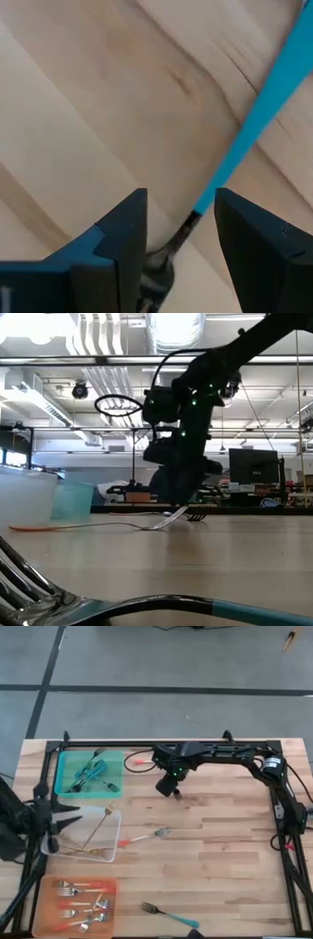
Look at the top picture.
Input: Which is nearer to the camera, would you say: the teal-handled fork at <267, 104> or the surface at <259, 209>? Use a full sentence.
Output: Between the teal-handled fork at <267, 104> and the surface at <259, 209>, the one closer to the camera is the surface at <259, 209>.
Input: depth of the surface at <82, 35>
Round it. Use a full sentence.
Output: The surface at <82, 35> sits 0.13 metres from the camera.
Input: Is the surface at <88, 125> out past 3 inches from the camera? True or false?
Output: true
